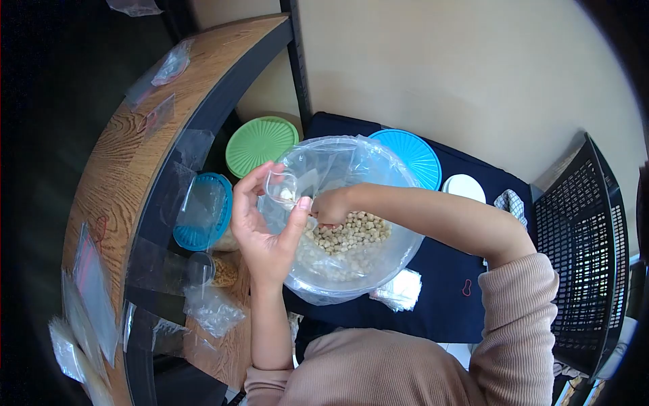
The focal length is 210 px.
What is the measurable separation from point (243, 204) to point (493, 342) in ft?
0.899

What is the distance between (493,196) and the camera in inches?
17.89

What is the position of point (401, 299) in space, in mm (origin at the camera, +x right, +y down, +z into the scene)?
(128, 167, 368)

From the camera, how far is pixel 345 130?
51.6 centimetres

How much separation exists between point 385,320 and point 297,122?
591 mm

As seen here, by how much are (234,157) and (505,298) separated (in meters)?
0.625

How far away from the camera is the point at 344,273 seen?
323mm

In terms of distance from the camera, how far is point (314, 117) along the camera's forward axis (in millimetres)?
530

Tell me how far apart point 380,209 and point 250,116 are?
2.144 feet

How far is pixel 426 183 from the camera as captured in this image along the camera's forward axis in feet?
1.490

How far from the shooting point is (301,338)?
451mm

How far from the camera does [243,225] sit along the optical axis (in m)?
0.171

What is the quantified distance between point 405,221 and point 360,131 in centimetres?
36.8

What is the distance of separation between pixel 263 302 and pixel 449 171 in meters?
0.495

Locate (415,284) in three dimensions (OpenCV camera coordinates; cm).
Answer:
(16.1, 14.4, 38.2)

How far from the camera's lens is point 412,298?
0.373 m

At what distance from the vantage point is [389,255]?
0.324m

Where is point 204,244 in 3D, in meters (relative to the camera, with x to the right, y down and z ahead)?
(-0.332, 0.079, 0.446)
